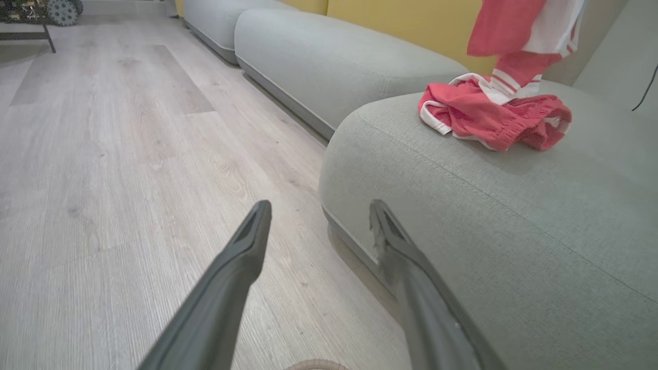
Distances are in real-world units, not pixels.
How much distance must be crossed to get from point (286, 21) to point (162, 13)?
2673mm

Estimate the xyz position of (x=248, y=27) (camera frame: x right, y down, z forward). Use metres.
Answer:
(-0.413, -0.788, 1.315)

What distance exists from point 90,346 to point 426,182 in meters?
0.618

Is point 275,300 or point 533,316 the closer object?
point 533,316

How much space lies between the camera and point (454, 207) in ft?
1.132

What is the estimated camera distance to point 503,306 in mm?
313

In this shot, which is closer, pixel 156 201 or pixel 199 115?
pixel 156 201

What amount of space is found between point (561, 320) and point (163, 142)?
3.584ft

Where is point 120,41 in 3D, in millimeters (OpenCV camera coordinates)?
(-1527, -997, 1795)

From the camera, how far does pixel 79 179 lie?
2.275 ft

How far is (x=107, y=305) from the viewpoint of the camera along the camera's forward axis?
456mm

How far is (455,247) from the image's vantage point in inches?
13.66

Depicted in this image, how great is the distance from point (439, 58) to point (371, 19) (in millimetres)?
610

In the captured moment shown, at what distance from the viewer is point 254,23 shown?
127.2 cm

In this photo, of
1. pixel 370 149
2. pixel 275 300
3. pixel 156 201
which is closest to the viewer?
pixel 370 149

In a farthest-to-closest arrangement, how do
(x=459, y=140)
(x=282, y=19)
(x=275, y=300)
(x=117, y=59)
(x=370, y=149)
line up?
(x=117, y=59)
(x=282, y=19)
(x=275, y=300)
(x=370, y=149)
(x=459, y=140)

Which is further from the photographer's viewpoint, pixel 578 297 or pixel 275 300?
pixel 275 300

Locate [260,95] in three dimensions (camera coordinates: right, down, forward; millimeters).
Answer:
(-357, -436, 1352)

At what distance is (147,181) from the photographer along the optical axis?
0.730 m

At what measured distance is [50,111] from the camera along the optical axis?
0.944 metres

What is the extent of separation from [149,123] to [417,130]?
102.7 centimetres

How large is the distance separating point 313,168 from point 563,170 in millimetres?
674

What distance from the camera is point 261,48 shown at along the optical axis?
3.991 feet
